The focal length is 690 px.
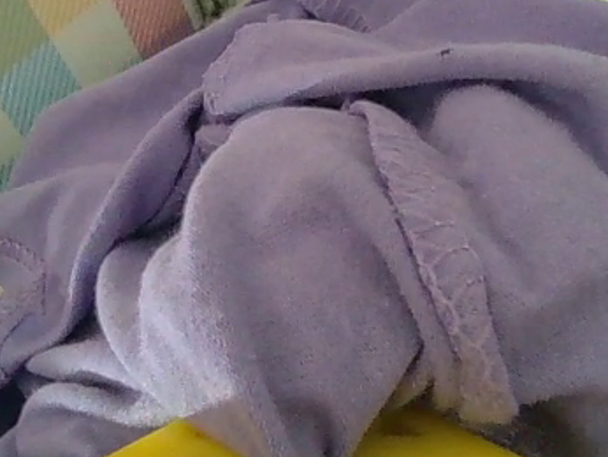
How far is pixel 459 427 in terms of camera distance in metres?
0.081

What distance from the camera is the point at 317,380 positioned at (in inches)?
2.83

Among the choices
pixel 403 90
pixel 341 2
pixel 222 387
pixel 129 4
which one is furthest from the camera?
pixel 129 4

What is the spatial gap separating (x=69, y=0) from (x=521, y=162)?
0.748 m

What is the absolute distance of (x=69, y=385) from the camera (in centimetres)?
13.3

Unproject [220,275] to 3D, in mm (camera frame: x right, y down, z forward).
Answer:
(-9, 5, 74)

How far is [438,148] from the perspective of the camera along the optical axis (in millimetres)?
92

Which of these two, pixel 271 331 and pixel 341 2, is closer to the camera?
pixel 271 331

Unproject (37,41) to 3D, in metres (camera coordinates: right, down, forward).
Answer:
(-0.287, -0.202, 0.727)

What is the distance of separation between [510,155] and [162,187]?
0.070 meters

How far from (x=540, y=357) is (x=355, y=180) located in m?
0.028

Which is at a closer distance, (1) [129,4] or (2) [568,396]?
(2) [568,396]

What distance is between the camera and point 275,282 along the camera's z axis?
75 mm

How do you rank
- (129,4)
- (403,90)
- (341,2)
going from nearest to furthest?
(403,90) → (341,2) → (129,4)

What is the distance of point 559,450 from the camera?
0.292 feet

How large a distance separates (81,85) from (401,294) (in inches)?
30.80

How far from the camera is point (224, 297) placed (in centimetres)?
7.3

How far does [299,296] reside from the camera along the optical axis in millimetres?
75

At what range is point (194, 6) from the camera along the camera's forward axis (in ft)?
2.831

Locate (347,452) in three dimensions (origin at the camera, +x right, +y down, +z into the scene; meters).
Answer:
(0.004, 0.023, 0.073)
